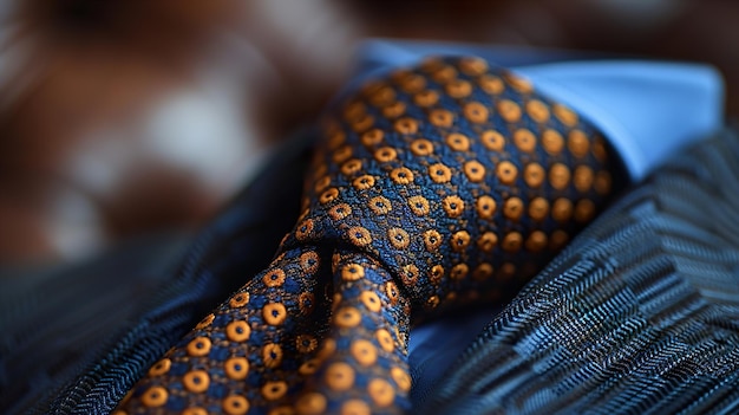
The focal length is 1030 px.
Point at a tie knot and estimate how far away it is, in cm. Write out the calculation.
Location: (453, 179)
Opposite edges: (307, 186), (609, 172)
Apparent size = √((609 - 307)² + (186 - 172)²) = 302 px
Physical size ≈ 4.2 cm
Distance from the camera = focal length · physical size / apparent size = 1030 · 4.2 / 302 = 14.3 cm
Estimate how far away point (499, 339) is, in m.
0.124
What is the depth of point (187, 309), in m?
0.145
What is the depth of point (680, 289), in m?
0.138
